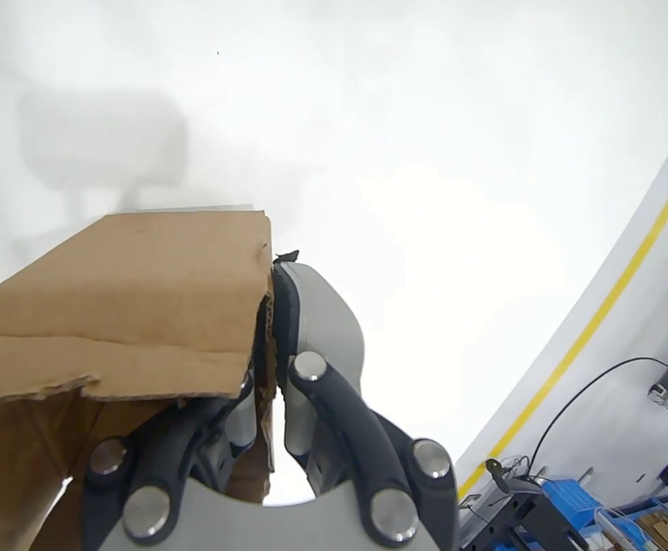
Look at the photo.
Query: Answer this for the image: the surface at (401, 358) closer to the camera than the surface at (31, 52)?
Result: No
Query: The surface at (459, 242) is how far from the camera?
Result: 0.238 m
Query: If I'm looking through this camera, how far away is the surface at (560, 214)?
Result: 0.262 m
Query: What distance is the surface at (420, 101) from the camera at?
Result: 0.188 m
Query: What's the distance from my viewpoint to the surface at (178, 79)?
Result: 0.141 m
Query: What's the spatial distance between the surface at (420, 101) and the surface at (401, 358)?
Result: 0.175 m
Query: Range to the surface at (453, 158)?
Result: 0.210 m
